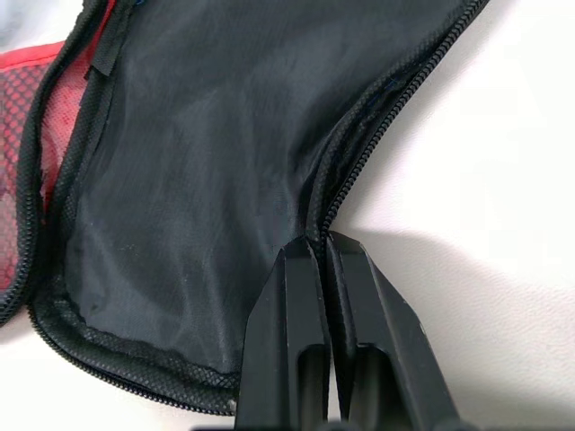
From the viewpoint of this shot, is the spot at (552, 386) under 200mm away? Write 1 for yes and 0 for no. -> 1
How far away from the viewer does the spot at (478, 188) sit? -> 91mm
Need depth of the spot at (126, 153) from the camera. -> 136mm
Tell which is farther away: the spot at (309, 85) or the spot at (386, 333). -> the spot at (309, 85)
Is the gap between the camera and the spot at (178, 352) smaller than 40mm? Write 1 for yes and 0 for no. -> 0
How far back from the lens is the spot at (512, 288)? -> 83mm
